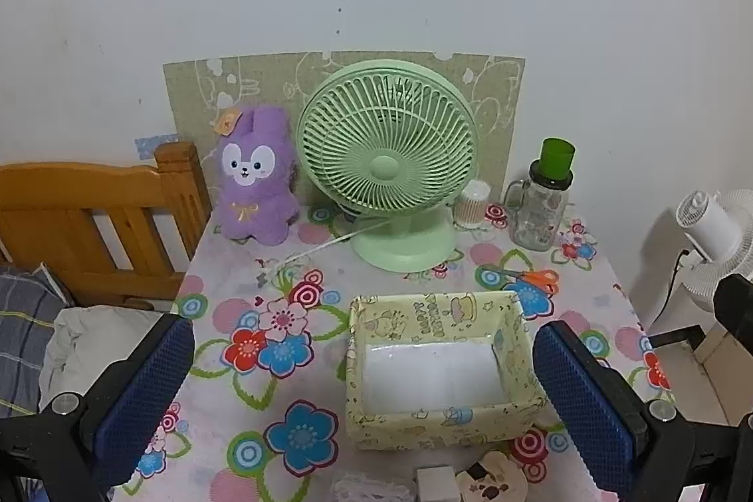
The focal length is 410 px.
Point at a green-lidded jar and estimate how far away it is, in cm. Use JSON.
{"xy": [547, 193], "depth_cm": 59.5}
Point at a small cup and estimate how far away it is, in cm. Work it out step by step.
Pixel: (474, 205)
Opposite edges: (463, 226), (480, 180)
Apparent span = √((480 - 463)² + (226 - 180)²) = 49 px
True span ≈ 8.8 cm
Depth = focal length · true span / apparent span = 410 · 8.8 / 49 = 73.6 cm
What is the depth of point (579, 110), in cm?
66.9
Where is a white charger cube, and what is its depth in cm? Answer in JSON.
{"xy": [437, 485], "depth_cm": 33.9}
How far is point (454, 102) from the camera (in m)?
0.435
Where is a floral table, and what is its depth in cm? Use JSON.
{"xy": [249, 407], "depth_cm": 44.4}
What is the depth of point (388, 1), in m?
0.568
